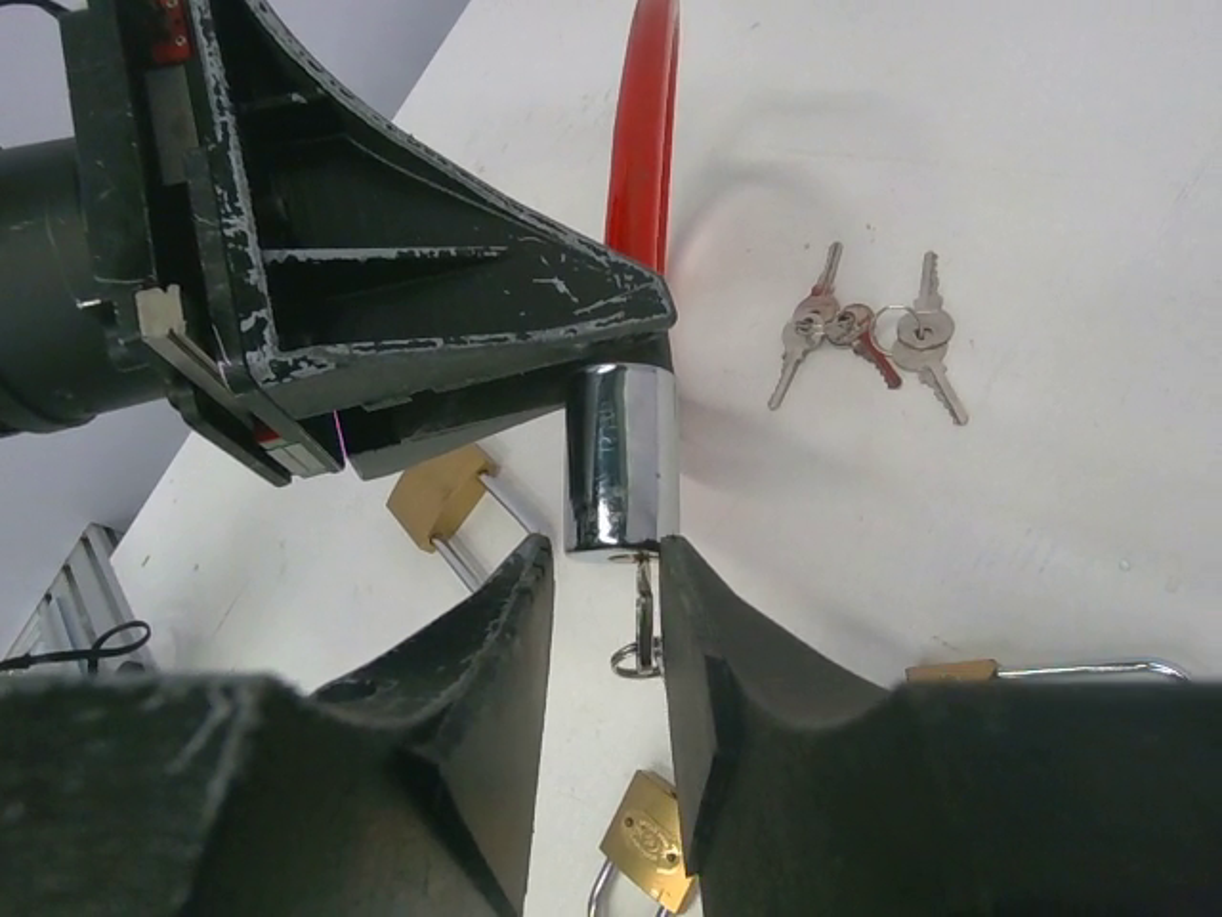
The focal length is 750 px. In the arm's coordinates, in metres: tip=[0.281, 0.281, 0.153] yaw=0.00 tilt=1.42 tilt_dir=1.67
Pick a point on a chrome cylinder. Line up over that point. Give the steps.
Chrome cylinder: at (621, 497)
Going straight down, the gripper lands at: (608, 552)
Error right in the image ≈ 0.004 m
Error up in the image ≈ 0.011 m
Image right, in the arm's axes = (cos(yaw), sin(yaw)) = (cos(0.00), sin(0.00)) = (1.000, 0.000)
Image up, in the arm's axes = (-sin(yaw), cos(yaw)) = (0.000, 1.000)
Move = error right · image right + error up · image up = 0.004 · (1.000, 0.000) + 0.011 · (0.000, 1.000) = (0.004, 0.011) m
New position = tip + move = (0.281, 0.281) + (0.004, 0.011) = (0.285, 0.292) m
Distance to move = √(0.004² + 0.011²) = 0.012 m
Lined up already (within 0.02 m)? 0.012 < 0.02, so yes
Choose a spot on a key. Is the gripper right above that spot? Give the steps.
Key: at (927, 363)
Going straight down, the gripper lands at: (608, 552)
Error right in the image ≈ 0.052 m
Error up in the image ≈ 0.109 m
Image right, in the arm's axes = (cos(yaw), sin(yaw)) = (cos(0.00), sin(0.00)) = (1.000, 0.000)
Image up, in the arm's axes = (-sin(yaw), cos(yaw)) = (0.000, 1.000)
Move = error right · image right + error up · image up = 0.052 · (1.000, 0.000) + 0.109 · (0.000, 1.000) = (0.052, 0.109) m
New position = tip + move = (0.281, 0.281) + (0.052, 0.109) = (0.333, 0.390) m
Distance to move = √(0.052² + 0.109²) = 0.121 m
Lined up (within 0.02 m)? 0.121 ≥ 0.02, so no
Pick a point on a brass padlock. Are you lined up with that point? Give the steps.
Brass padlock: at (642, 841)
Going straight down, the gripper lands at: (608, 552)
Error right in the image ≈ -0.071 m, after correcting for the viewing angle (in raw pixels, the point is right of the landing spot)
Error up in the image ≈ -0.047 m
Image right, in the arm's axes = (cos(yaw), sin(yaw)) = (cos(0.00), sin(0.00)) = (1.000, 0.000)
Image up, in the arm's axes = (-sin(yaw), cos(yaw)) = (0.000, 1.000)
Move = error right · image right + error up · image up = -0.071 · (1.000, 0.000) + (-0.047) · (0.000, 1.000) = (-0.071, -0.047) m
New position = tip + move = (0.281, 0.281) + (-0.071, -0.047) = (0.210, 0.234) m
Distance to move = √((-0.071)² + (-0.047)²) = 0.085 m
Lined up (within 0.02 m)? 0.085 ≥ 0.02, so no
